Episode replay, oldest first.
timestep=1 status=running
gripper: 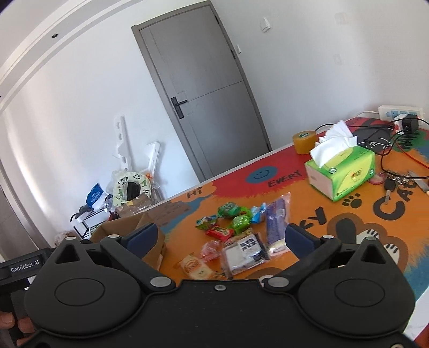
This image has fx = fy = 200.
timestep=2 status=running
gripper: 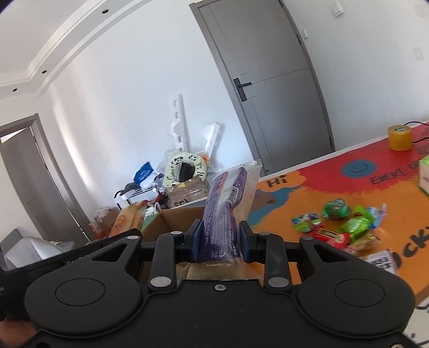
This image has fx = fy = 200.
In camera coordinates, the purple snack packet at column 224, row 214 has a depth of 0.13m.
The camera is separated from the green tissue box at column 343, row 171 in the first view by 0.31m.
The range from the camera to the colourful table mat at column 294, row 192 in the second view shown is 0.43m.
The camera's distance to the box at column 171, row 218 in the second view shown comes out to 0.35m.
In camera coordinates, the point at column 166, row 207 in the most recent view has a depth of 2.03m.
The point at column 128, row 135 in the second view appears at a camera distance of 1.97m.
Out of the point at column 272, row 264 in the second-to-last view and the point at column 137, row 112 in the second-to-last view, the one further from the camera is the point at column 137, row 112 in the second-to-last view.
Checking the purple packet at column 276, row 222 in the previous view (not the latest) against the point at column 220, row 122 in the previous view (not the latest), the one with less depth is the purple packet at column 276, row 222 in the previous view (not the latest).
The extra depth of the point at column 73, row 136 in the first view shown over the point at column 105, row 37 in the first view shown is 0.28m.
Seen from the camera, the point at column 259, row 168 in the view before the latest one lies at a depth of 0.61m.
